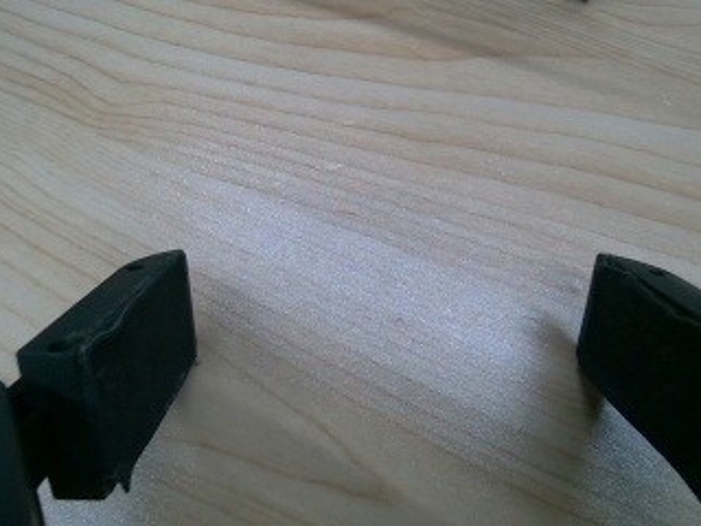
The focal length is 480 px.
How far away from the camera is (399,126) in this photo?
129 millimetres

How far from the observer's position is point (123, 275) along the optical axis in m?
0.079

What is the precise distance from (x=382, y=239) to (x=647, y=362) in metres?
0.059

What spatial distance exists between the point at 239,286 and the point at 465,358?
0.170 ft

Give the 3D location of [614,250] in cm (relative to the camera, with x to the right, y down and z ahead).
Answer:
(6.2, -0.3, 11.2)

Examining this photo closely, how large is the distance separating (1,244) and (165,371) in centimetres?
6.5

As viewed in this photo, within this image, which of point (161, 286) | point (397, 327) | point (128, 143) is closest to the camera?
point (161, 286)

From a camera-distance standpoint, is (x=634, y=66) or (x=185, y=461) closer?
(x=185, y=461)

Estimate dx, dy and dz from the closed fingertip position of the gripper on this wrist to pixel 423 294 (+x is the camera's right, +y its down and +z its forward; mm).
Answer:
(8, 1, -6)

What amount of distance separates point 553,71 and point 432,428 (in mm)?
108

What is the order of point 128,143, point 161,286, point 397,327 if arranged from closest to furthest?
point 161,286, point 397,327, point 128,143

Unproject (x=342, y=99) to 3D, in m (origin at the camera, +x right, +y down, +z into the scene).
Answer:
(-0.002, -0.046, 0.133)

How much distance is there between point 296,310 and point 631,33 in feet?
0.442

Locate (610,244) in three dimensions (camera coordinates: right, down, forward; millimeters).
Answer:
(62, -4, 113)

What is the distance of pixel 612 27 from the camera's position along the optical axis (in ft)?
0.486

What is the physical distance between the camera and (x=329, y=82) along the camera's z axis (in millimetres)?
136

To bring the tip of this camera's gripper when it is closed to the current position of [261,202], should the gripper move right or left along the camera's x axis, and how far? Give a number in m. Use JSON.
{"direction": "left", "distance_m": 0.030}

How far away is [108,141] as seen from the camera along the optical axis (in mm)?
125

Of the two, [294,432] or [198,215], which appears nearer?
[294,432]

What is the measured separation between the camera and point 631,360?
0.253 feet

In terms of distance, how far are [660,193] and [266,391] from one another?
4.22 inches

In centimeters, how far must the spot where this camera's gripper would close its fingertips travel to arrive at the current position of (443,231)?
2.0

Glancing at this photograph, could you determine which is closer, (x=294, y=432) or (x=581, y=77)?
(x=294, y=432)

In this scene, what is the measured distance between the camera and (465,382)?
98 millimetres

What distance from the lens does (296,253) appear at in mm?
111

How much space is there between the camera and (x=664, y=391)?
71 mm

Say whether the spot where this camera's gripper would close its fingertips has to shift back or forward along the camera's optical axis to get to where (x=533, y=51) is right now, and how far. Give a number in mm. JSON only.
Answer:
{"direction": "forward", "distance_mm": 30}
